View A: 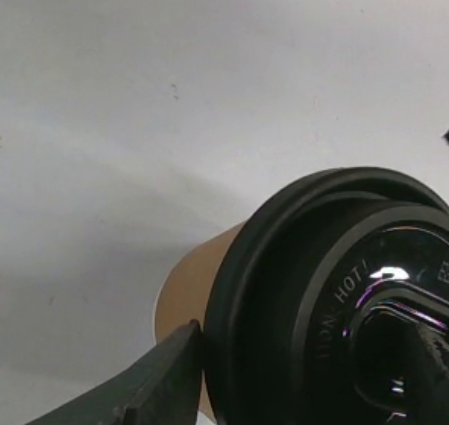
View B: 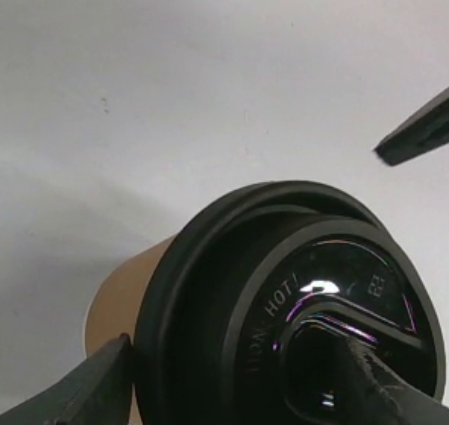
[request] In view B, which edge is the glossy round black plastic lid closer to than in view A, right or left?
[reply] left
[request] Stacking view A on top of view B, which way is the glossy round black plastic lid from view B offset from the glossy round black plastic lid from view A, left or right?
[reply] left
